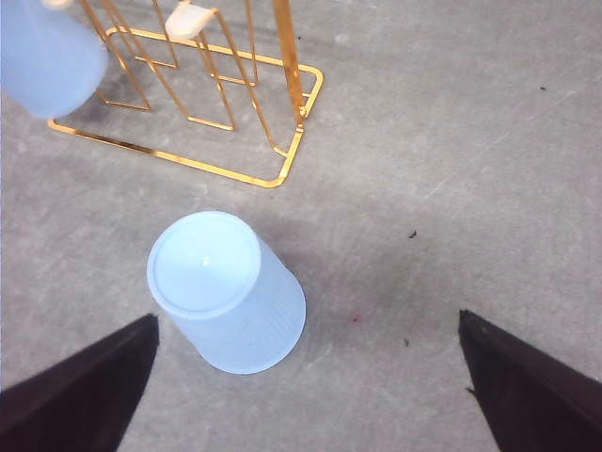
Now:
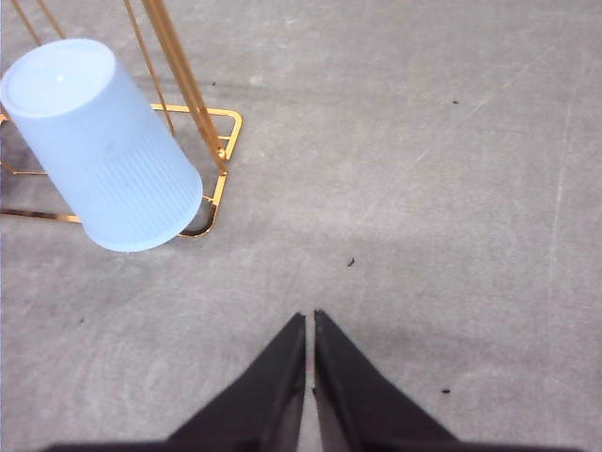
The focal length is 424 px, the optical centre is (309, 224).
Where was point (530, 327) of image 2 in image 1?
[580, 323]
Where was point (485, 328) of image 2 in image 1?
[536, 317]
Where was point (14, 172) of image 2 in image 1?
[106, 101]
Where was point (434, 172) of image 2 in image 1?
[509, 158]
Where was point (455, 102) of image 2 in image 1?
[543, 88]
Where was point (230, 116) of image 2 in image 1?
[313, 73]
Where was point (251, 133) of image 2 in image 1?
[331, 93]
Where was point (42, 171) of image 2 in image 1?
[133, 104]
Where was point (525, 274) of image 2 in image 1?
[584, 272]
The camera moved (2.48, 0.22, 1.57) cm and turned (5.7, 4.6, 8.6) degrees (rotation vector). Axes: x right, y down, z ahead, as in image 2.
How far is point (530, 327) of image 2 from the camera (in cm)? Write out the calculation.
Same point in image 1: (580, 323)
Lens distortion: small
Corrected for the turn = (580, 323) rotated by (-5.7, -4.6, -8.6) degrees = (554, 324)
Parallax in x = 554 - 530 = 24 px
Pixels from centre = 554 - 309 = 245 px
Depth = (focal length * move right - pixels from centre * move ahead) / parallax = (424 * 2.48 - 245 * 1.57) / 24 = (1051.52 - 384.65) / 24 = 666.87 / 24 = 27.8 cm
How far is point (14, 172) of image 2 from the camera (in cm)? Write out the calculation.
Same point in image 1: (106, 101)
Lens distortion: small
Corrected for the turn = (106, 101) rotated by (-5.7, -4.6, -8.6) degrees = (54, 176)
Parallax in x = 54 - 14 = 40 px
Pixels from centre = 54 - 309 = -255 px
Depth = (focal length * move right - pixels from centre * move ahead) / parallax = (424 * 2.48 - (-255) * 1.57) / 40 = (1051.52 - (-400.35)) / 40 = 1451.87 / 40 = 36.3 cm
